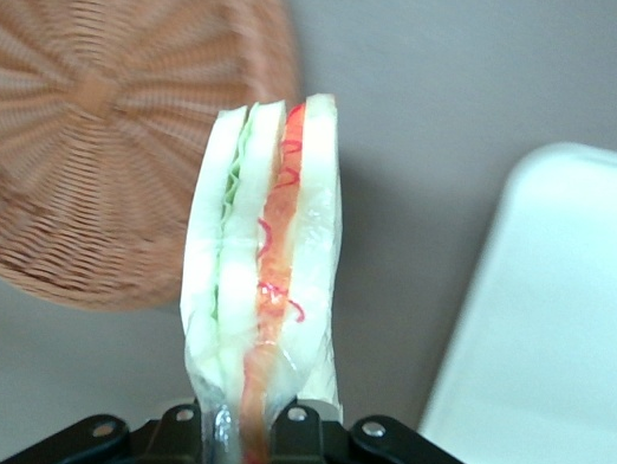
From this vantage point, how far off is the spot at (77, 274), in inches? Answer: 13.0 in.
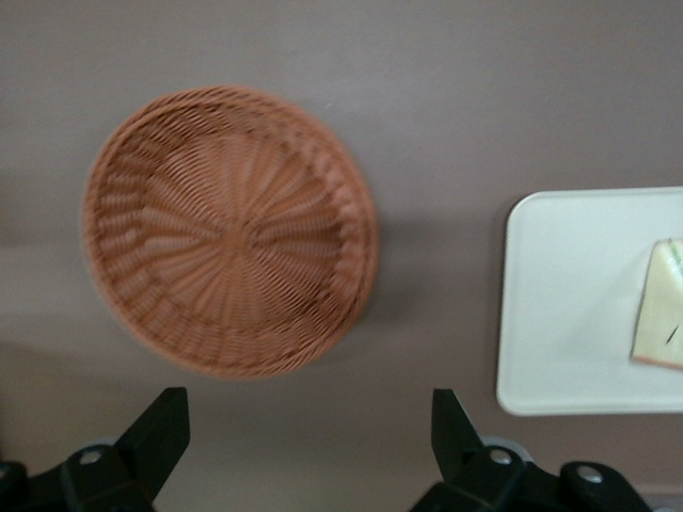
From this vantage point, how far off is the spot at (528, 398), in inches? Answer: 19.6 in.
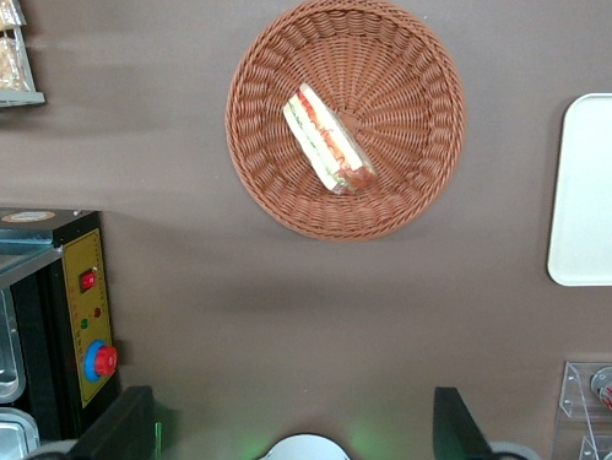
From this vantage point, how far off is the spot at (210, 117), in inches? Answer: 25.6 in.
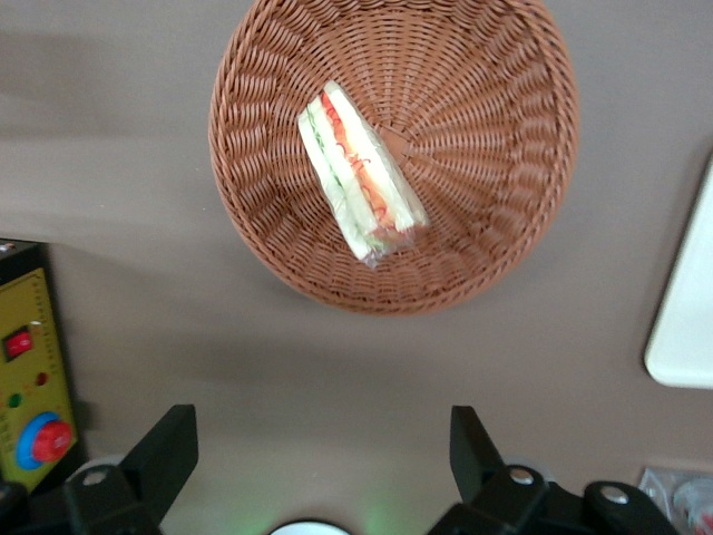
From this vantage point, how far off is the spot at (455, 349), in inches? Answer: 18.6 in.
